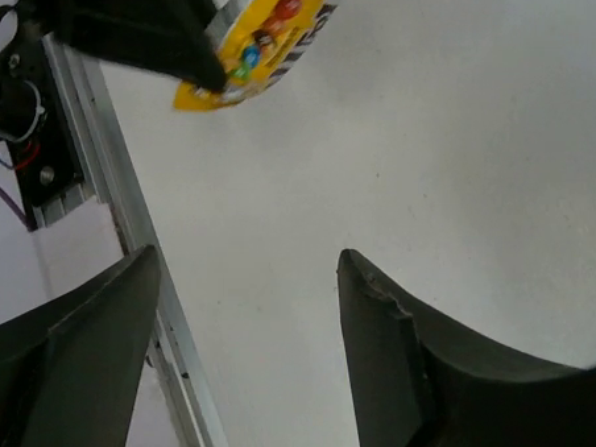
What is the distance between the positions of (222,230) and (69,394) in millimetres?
354

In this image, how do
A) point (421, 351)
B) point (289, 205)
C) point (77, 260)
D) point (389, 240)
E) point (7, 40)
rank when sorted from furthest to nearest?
1. point (7, 40)
2. point (77, 260)
3. point (289, 205)
4. point (389, 240)
5. point (421, 351)

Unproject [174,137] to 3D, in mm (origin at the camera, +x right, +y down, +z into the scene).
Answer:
(-112, -78, 462)

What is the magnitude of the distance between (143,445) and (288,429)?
0.14 meters

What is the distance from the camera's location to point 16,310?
53.7cm

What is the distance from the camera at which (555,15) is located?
34.1cm

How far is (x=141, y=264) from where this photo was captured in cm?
12.6

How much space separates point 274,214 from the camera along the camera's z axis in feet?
1.36

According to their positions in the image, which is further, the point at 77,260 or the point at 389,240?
the point at 77,260

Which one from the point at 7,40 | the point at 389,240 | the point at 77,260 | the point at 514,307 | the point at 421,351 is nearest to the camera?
the point at 421,351

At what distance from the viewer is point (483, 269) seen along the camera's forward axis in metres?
0.35

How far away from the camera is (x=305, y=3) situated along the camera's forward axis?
0.25 metres

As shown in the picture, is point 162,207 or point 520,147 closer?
point 520,147

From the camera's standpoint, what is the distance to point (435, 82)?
0.37 m

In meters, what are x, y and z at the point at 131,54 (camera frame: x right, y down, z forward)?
(-0.085, -0.086, 0.255)

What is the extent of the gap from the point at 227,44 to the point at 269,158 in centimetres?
17.1

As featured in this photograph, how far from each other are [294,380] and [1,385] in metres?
0.35

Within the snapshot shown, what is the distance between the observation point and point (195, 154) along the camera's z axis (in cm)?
45.2

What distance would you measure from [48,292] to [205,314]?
197 mm

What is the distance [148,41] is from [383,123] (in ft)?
0.63

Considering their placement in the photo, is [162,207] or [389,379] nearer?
[389,379]

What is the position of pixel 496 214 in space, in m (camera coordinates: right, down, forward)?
(0.131, -0.006, 0.347)

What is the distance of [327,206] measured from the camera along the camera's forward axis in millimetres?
396
